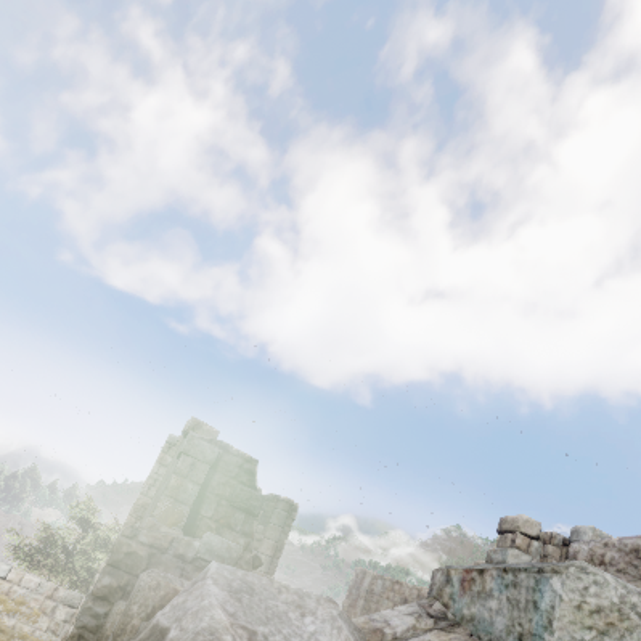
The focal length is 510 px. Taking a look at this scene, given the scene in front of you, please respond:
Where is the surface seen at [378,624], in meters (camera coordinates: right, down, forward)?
(0.26, 1.38, 2.14)

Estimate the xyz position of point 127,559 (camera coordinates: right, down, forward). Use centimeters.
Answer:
(-213, 267, 521)

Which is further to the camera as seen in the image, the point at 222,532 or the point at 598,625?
the point at 222,532

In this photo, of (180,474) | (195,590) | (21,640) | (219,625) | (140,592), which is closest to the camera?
(219,625)

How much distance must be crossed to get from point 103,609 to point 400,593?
26826 mm

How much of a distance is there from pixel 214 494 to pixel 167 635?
945 cm

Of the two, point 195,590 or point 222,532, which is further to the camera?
point 222,532

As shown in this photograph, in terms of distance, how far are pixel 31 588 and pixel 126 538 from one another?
14790 mm

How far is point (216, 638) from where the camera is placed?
132cm

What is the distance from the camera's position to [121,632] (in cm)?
238

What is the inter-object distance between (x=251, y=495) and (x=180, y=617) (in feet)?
31.1

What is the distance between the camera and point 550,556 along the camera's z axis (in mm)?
12166

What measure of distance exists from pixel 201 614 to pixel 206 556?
4592mm

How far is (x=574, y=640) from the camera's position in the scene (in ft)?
5.58

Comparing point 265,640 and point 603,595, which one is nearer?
point 265,640

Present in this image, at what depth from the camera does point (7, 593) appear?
1565cm

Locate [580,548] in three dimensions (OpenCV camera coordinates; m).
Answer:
(1.44, 1.29, 2.76)

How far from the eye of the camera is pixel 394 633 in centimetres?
206

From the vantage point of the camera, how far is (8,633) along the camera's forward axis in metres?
15.2

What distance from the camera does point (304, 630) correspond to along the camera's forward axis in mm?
1540

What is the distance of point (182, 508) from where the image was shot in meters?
9.51

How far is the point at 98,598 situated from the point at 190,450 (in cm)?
533

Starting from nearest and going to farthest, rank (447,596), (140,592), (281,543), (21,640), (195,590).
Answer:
(195,590) → (447,596) → (140,592) → (21,640) → (281,543)
